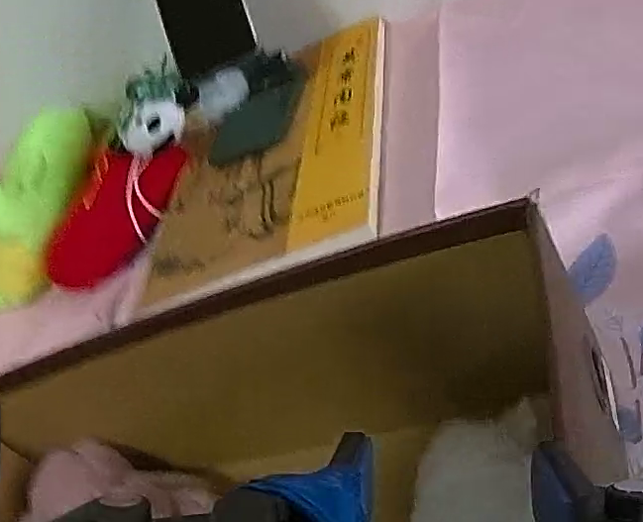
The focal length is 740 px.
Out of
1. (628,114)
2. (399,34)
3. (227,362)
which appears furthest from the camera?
(399,34)

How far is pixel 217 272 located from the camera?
0.458 m

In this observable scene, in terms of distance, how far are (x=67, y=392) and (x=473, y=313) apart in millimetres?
190

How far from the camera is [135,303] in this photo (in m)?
0.496

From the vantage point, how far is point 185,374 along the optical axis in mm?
305

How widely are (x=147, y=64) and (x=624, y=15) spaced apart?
1.301ft

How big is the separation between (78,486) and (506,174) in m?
0.271

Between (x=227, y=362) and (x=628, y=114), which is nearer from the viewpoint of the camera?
(x=227, y=362)

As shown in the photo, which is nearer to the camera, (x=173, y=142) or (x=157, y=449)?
(x=157, y=449)

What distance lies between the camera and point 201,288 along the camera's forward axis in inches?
18.09

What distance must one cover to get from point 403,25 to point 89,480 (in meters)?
0.407

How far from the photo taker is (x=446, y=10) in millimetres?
540

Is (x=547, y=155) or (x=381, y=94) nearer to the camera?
(x=547, y=155)

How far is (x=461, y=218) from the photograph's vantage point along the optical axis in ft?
0.750

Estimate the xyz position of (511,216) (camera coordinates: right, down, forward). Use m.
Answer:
(0.058, -0.014, 0.222)

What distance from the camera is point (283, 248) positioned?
43.7cm

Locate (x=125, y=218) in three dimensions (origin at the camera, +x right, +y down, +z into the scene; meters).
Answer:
(-0.151, -0.032, 0.551)

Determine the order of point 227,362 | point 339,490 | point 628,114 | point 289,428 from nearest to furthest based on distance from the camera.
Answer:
point 339,490 → point 227,362 → point 289,428 → point 628,114

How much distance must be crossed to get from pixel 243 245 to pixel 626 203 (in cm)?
23.5

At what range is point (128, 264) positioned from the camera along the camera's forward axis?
1.823 ft

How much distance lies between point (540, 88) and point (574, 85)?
0.022 meters

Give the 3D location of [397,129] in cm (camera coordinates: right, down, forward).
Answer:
(4.7, -8.4, 46.3)

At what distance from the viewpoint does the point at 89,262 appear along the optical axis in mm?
551
